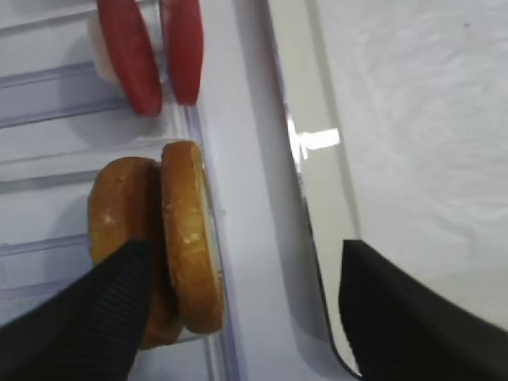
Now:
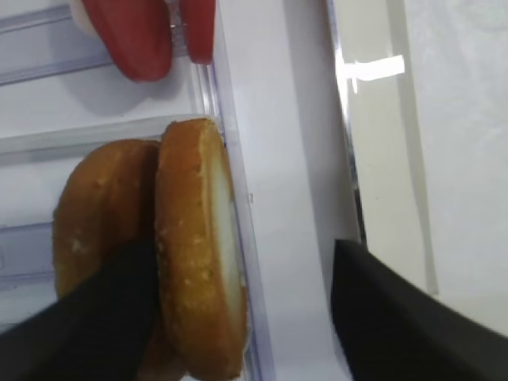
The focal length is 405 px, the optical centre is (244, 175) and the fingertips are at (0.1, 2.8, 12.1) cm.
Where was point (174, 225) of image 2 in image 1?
[177, 201]
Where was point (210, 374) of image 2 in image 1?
[201, 326]
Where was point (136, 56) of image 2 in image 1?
[143, 95]
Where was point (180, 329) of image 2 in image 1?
[181, 274]
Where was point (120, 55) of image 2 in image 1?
[131, 91]
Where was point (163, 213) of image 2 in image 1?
[168, 194]
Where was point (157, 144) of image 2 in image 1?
[154, 161]
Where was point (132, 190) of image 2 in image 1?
[141, 188]
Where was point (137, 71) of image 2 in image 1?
[141, 106]
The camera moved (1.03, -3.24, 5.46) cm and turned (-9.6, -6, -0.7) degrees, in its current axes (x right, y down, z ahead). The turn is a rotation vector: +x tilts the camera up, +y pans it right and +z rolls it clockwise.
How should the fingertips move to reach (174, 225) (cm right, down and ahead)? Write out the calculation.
In image 1: (177, 201)
Lens distortion: small
With the camera's turn undone = (177, 201) rotated by (9.6, 6, 0.7) degrees = (220, 132)
Shift in y = 132 - 225 = -93 px
Pixels from centre = 132 - 175 = -43 px
Depth = (focal length * move down - pixels from centre * move ahead) / shift = (405 * (-3.24) - (-43) * 5.46) / (-93) = (-1312.2 - (-234.78)) / (-93) = -1077.42 / (-93) = 11.6 cm
Right of the camera = (x - centre x) * depth / focal length = (174 - 244) * 11.6 / 405 = -2.0 cm
Down from the camera = (y - centre y) * depth / focal length = (225 - 175) * 11.6 / 405 = 1.4 cm
Offset = (right, down, depth) - fingertips = (-2.0, 1.4, 11.6) - (0.1, 2.8, 12.1) = (-2.1, -1.4, -0.5) cm
Between the fingers? maybe
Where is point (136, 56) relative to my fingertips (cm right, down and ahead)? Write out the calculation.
In image 1: (143, 95)
Lens distortion: small
With the camera's turn undone = (143, 95) rotated by (9.6, 6, 0.7) degrees = (185, 23)
Shift in x = 185 - 136 = 49 px
Pixels from centre = 185 - 244 = -59 px
Depth = (focal length * move right - pixels from centre * move ahead) / shift = (405 * 1.03 - (-59) * 5.46) / 49 = (417.15 - (-322.14)) / 49 = 739.29 / 49 = 15.1 cm
Right of the camera = (x - centre x) * depth / focal length = (136 - 244) * 15.1 / 405 = -4.0 cm
Down from the camera = (y - centre y) * depth / focal length = (56 - 175) * 15.1 / 405 = -4.4 cm
Offset = (right, down, depth) - fingertips = (-4.0, -4.4, 15.1) - (0.1, 2.8, 12.1) = (-4.1, -7.2, 3.0) cm
Between the fingers? no
